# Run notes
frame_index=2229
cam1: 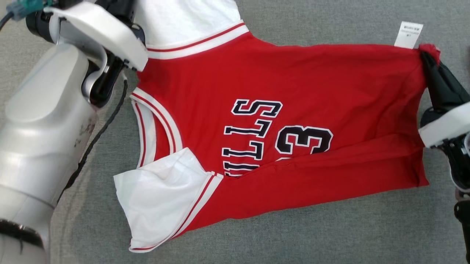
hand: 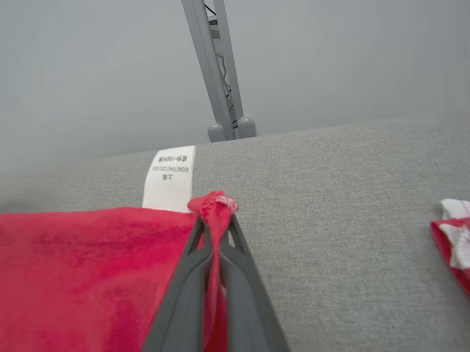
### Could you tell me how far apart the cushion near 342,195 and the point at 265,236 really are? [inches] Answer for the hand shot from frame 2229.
Straight line: 3 in.

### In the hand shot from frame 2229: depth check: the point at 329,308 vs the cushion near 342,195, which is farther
My answer is the cushion near 342,195.

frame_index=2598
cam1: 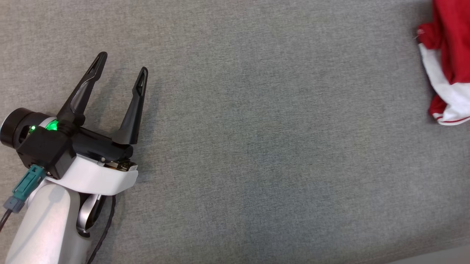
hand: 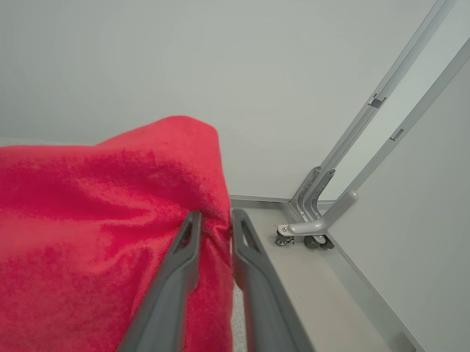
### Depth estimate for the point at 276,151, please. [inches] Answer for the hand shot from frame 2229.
The point at 276,151 sits about 11 in away.

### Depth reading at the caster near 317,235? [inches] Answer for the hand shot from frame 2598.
I'd say 32 in.

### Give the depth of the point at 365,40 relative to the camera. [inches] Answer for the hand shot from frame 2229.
Roughly 19 in from the viewpoint.

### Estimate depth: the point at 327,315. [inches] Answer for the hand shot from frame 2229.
It's about 5 in away.

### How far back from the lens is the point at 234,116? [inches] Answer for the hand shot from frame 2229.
The camera is 24 in from the point at 234,116.

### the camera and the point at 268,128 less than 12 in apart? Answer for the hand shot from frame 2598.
No.

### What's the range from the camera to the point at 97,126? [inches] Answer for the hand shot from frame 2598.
It's about 21 in away.

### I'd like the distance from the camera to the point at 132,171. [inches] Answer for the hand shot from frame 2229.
11 in.

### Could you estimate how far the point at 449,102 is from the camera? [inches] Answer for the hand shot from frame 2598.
I'd estimate 23 in.

